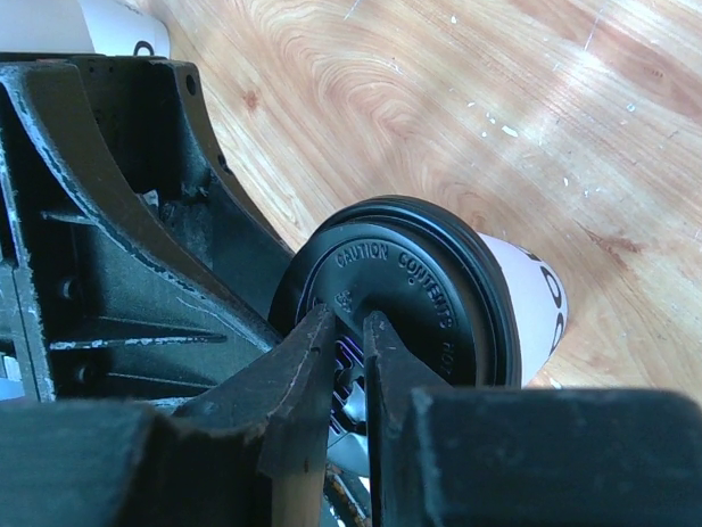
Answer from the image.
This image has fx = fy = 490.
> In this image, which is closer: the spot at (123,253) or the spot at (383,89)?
The spot at (123,253).
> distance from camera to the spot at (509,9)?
9.3 inches.
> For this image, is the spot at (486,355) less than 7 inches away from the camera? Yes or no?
Yes.
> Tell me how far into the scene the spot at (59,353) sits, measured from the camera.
5.7 inches.
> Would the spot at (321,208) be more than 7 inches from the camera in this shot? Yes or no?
Yes.
